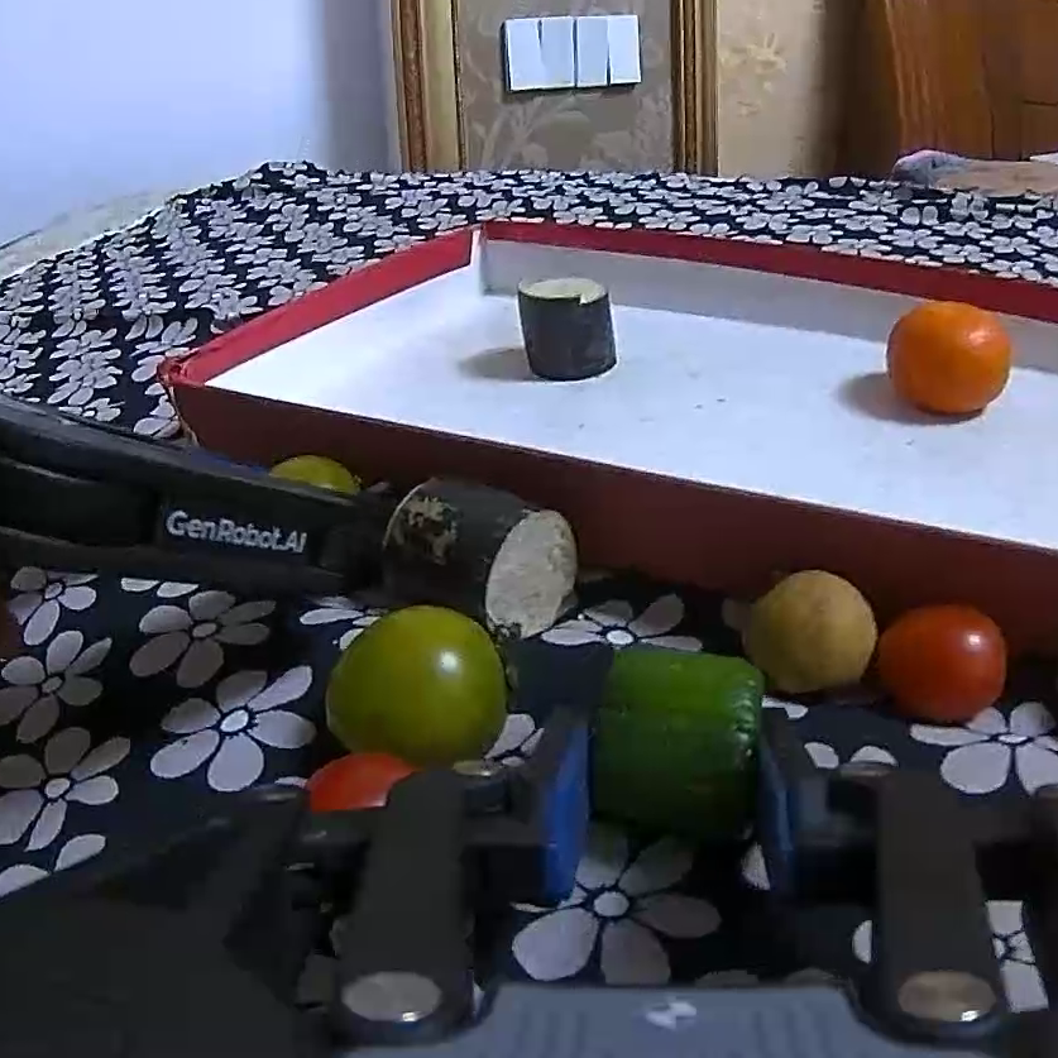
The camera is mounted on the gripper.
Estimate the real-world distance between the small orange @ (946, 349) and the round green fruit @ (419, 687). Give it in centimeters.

About 21.3 cm.

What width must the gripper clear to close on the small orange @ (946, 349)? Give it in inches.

Roughly 1.7 in.

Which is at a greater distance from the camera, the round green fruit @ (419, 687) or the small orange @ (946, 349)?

That's the small orange.

